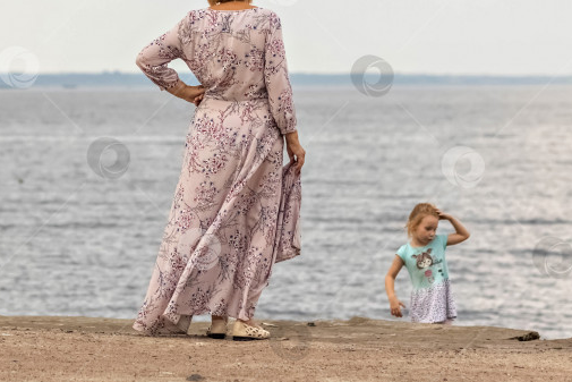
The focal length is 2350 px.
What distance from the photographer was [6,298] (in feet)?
140

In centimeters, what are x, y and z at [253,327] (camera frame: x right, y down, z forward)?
(-21, 88, 1528)

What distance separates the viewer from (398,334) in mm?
16920

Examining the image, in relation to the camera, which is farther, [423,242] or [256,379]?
[423,242]

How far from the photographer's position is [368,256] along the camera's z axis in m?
54.1

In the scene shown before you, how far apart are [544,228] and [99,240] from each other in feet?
42.6

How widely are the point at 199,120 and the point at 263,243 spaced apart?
88cm

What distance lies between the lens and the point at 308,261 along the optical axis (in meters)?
52.5

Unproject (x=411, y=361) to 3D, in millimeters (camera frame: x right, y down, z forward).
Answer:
(739, 999, 13825)

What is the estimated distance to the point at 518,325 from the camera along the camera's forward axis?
120 ft

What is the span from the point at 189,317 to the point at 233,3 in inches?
82.8

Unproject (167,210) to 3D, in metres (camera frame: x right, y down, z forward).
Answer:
(-3.91, 0.63, 77.16)

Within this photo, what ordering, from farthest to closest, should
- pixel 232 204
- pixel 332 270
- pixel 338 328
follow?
pixel 332 270
pixel 338 328
pixel 232 204

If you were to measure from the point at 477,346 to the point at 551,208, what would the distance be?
6222 cm

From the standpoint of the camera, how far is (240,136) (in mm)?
14879

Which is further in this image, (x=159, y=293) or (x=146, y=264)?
(x=146, y=264)

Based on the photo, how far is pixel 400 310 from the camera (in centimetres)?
1759

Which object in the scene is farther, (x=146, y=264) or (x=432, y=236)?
(x=146, y=264)

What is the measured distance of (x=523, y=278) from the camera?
47056mm

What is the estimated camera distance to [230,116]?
1492cm

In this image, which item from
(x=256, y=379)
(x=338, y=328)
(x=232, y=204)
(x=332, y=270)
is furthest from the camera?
(x=332, y=270)

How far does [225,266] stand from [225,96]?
1098 millimetres

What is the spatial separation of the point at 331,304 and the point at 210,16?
26300 millimetres
